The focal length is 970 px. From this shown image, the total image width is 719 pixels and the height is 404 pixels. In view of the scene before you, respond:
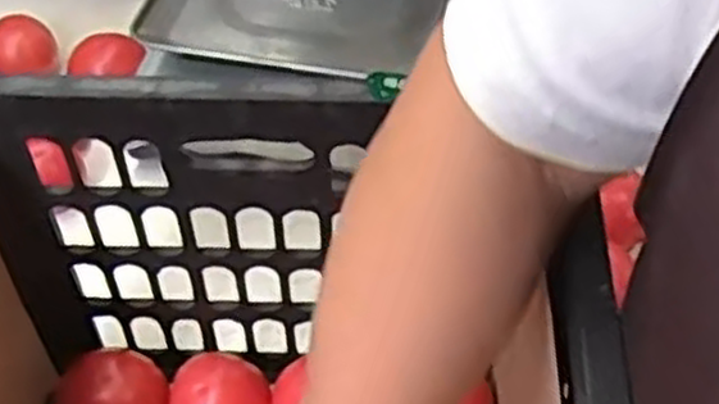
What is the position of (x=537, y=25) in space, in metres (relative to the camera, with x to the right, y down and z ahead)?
(0.058, -0.058, 0.327)

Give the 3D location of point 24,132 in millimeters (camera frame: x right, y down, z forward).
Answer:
(-176, -36, 509)

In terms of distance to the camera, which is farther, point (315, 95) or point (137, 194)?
point (137, 194)

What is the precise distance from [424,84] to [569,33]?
7.7 centimetres

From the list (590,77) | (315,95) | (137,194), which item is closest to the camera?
(590,77)

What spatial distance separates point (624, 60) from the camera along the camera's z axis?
317 millimetres

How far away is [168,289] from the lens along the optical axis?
2.004 ft

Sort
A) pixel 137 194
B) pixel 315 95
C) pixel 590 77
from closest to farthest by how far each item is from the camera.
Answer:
pixel 590 77, pixel 315 95, pixel 137 194

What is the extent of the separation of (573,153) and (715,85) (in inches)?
3.42

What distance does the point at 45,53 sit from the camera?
0.866m

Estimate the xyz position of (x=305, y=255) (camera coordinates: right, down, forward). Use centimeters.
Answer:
(-3.3, 3.3, 58.1)

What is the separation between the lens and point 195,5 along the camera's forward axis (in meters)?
0.756

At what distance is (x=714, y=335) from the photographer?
0.876 ft

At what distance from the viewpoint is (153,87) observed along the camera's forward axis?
19.29 inches

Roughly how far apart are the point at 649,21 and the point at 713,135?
0.055 m

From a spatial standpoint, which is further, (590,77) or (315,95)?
(315,95)

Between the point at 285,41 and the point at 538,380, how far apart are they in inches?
14.42

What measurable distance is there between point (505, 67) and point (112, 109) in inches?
9.35

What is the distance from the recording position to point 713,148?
266 millimetres

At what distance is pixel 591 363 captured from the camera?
379 millimetres

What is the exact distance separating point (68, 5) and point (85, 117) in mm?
520

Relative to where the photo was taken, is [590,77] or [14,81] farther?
[14,81]

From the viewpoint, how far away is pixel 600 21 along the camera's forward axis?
1.031 feet
